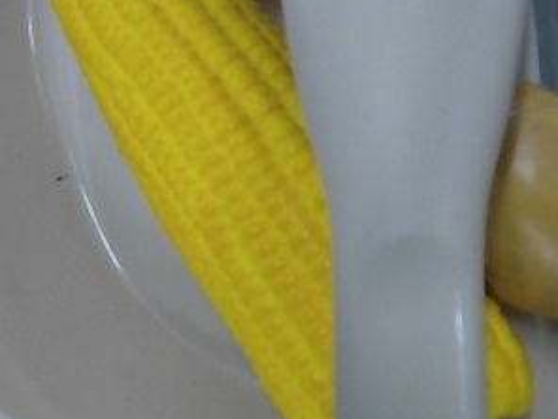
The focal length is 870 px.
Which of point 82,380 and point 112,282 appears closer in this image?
point 82,380

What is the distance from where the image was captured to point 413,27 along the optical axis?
12.7 cm

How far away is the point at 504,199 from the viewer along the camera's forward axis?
0.509ft

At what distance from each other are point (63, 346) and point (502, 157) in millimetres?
137

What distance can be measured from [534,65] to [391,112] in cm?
6.6

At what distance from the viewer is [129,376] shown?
23.6 cm

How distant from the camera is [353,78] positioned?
0.130 meters

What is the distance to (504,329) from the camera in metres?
0.176

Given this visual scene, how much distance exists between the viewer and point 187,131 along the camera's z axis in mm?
187

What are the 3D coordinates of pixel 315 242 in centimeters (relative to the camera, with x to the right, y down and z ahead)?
(0.7, 0.7, 17.6)

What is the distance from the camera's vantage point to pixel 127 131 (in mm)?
199

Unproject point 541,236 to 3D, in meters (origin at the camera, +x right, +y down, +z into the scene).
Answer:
(0.047, 0.005, 0.153)

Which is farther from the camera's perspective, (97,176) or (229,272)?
(97,176)

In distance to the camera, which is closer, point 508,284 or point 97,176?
point 508,284

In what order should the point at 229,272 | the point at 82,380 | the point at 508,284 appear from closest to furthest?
the point at 508,284, the point at 229,272, the point at 82,380

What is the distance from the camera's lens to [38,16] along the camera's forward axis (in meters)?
0.261

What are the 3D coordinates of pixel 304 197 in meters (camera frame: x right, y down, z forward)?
(0.005, -0.003, 0.177)

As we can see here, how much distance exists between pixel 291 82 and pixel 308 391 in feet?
0.212

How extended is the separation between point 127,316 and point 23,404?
4.1 centimetres

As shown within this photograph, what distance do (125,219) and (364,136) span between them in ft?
0.459

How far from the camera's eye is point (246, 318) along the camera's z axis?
0.606 feet

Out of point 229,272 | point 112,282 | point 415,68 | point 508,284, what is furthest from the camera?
point 112,282

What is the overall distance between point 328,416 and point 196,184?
0.055 metres
